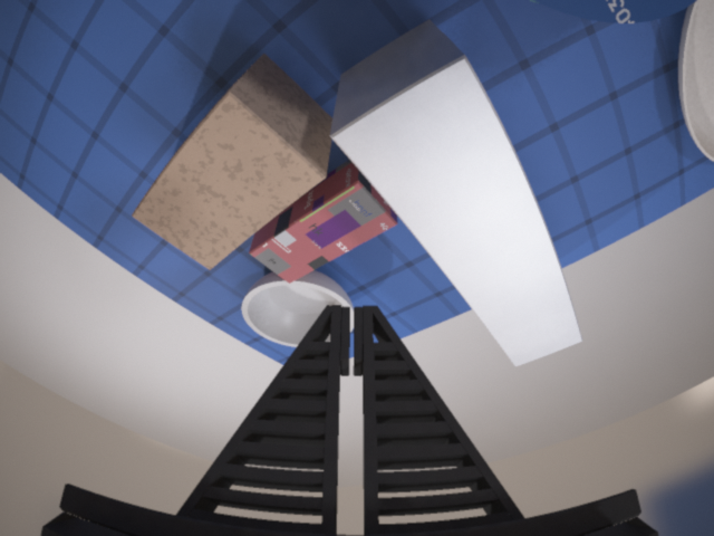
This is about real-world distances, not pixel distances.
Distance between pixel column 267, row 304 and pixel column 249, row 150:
164 millimeters
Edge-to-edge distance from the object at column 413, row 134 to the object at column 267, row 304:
79 millimeters
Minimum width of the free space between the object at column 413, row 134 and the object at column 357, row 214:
17 millimeters
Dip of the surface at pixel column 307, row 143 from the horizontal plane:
90 degrees
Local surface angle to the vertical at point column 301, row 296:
90 degrees
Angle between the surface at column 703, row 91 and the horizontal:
0 degrees
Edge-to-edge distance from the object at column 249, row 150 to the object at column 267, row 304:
46 millimeters
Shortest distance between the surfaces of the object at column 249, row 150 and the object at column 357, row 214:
18 millimeters
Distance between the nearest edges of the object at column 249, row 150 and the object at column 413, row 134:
17 millimeters
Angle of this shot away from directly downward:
47 degrees
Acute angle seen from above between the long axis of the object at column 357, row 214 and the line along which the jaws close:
39 degrees
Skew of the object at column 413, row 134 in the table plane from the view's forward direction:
37 degrees
